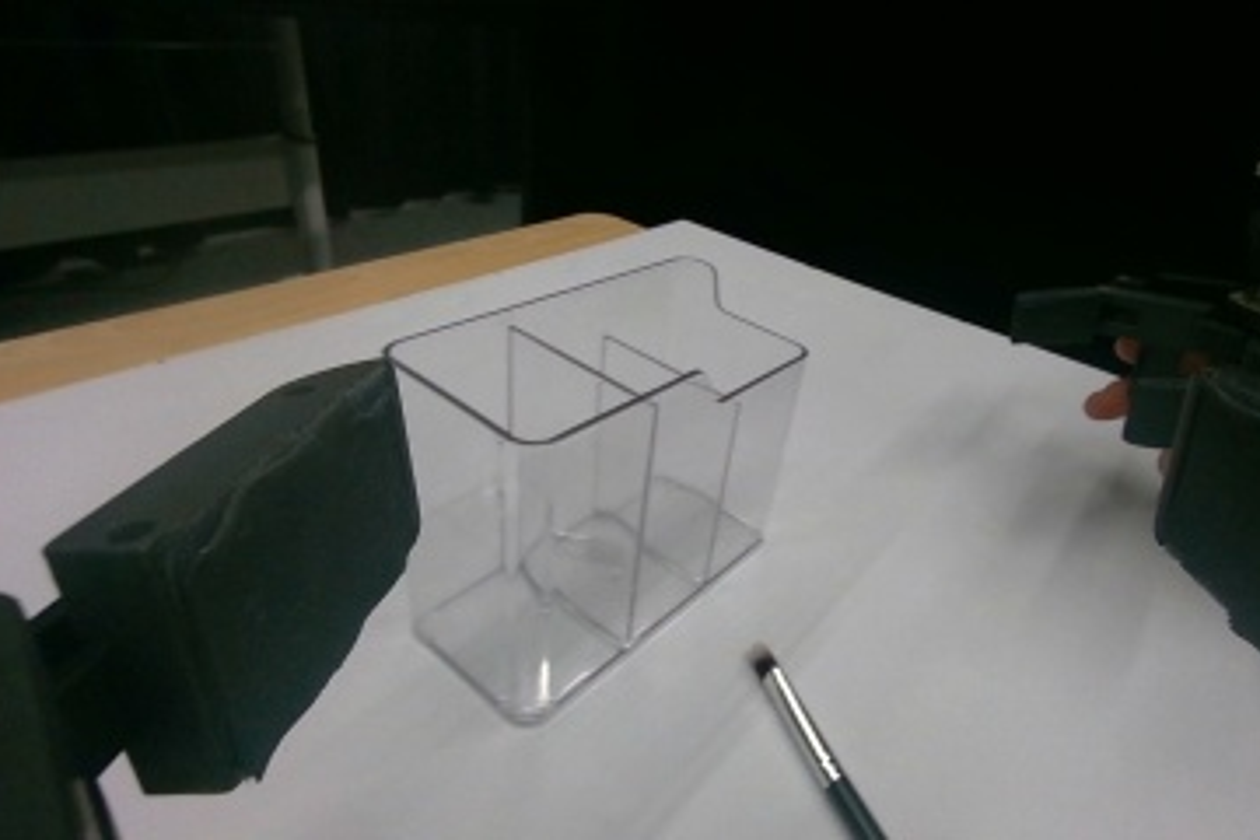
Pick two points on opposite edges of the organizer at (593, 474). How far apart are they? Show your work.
Real span ~ 11.6 cm
Edge pixels: (551, 296), (653, 631)
Span in the image = sqrt((653 - 551)**2 + (631 - 296)**2) = 350 px
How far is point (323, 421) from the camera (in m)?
0.065
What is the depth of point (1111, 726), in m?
0.256
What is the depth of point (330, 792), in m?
0.199
